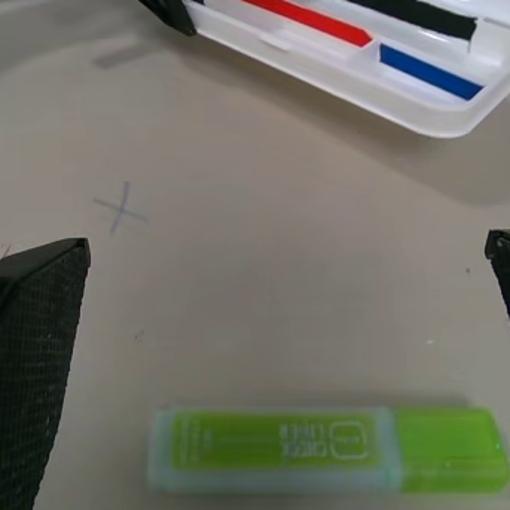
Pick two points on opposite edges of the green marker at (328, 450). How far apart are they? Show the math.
True span ≈ 2.5 cm
Opposite edges: (328, 409), (329, 493)
Span in the image = √((329 − 328)² + (493 − 409)²) = 84 px
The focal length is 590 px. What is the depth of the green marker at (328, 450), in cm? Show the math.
Depth = focal length × true span ÷ span in the image = 590 × 2.5 ÷ 84 = 17.6 cm
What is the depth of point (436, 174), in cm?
27.8
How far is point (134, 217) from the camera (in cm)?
24.8
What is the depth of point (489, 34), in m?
0.308
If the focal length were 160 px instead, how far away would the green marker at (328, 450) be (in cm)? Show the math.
Depth = focal length × true span ÷ span in the image = 160 × 2.5 ÷ 84 = 4.8 cm
